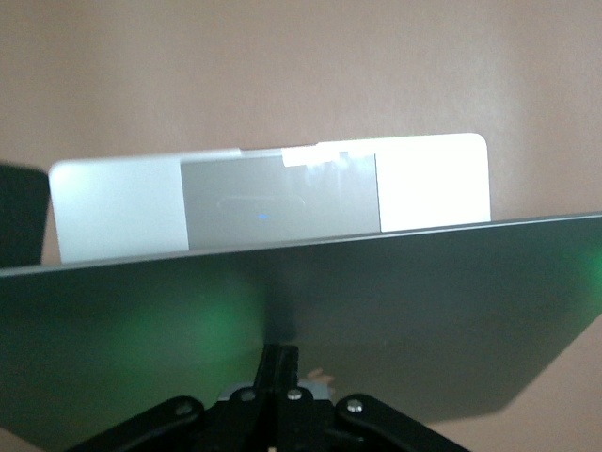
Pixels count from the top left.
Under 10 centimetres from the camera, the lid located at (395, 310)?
no
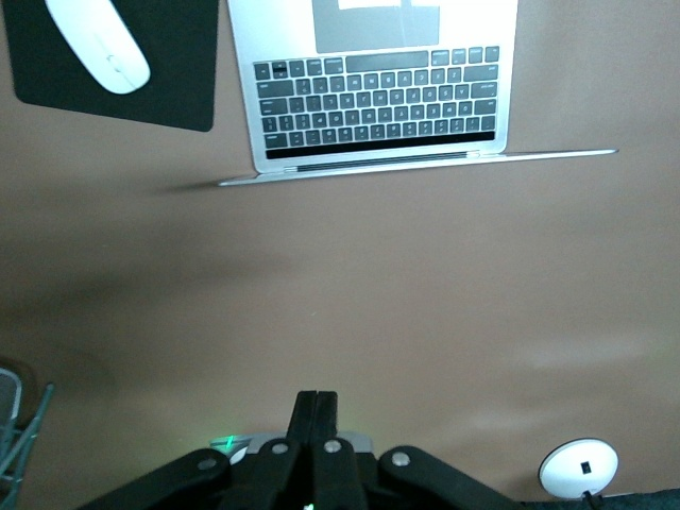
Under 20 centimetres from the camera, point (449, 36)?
no
